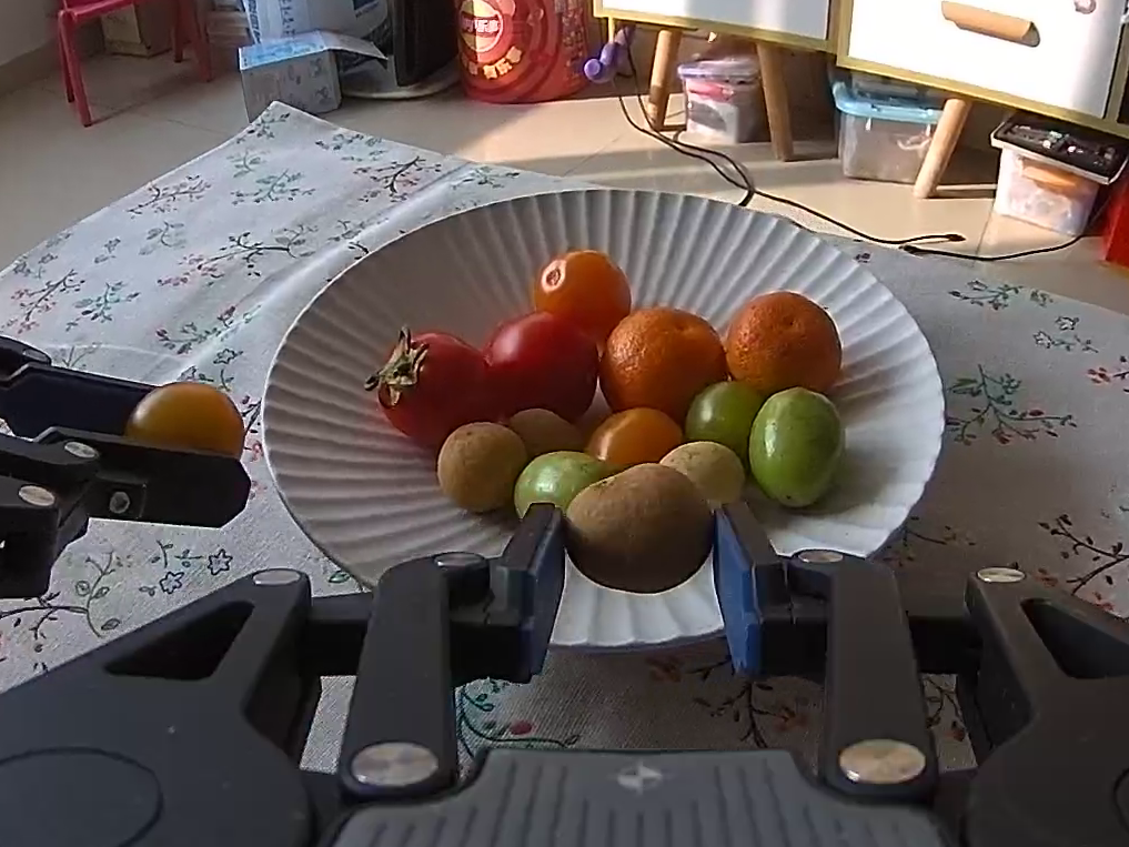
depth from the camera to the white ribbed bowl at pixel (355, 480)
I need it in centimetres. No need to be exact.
22 cm.

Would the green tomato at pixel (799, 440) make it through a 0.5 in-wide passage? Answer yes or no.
No.

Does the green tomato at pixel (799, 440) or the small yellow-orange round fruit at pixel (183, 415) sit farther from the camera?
The green tomato.

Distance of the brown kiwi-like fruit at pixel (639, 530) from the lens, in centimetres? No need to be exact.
13 cm.

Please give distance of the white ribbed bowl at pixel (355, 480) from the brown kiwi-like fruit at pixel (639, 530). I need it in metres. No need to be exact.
0.12 m.

